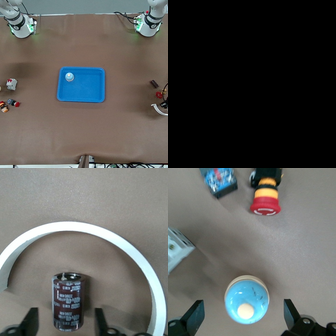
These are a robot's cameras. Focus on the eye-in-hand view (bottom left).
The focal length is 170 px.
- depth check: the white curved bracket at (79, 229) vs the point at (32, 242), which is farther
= point at (32, 242)
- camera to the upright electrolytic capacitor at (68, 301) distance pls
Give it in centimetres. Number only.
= 13.8
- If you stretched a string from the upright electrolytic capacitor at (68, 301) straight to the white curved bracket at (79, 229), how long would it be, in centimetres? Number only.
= 6.1
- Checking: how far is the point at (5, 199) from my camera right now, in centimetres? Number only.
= 16.1
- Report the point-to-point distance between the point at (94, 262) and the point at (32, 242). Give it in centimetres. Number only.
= 6.3
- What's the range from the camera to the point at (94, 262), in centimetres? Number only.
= 15.7
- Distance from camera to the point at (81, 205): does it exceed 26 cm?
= No.
